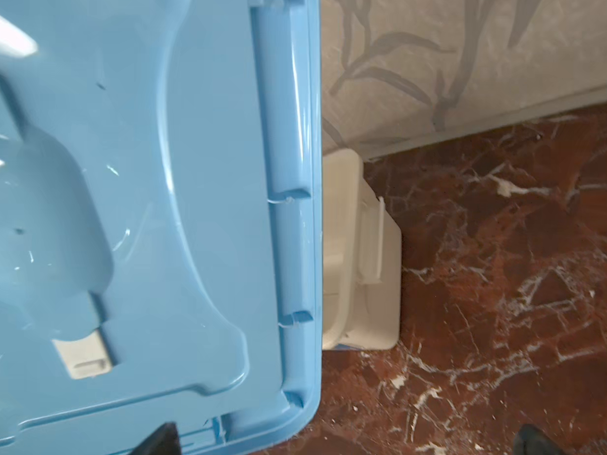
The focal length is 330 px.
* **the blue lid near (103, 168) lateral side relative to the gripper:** Left.
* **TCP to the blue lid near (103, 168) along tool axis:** 2.8 in.
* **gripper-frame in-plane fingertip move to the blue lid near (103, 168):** Left by 3.6 in, then up by 2.2 in.
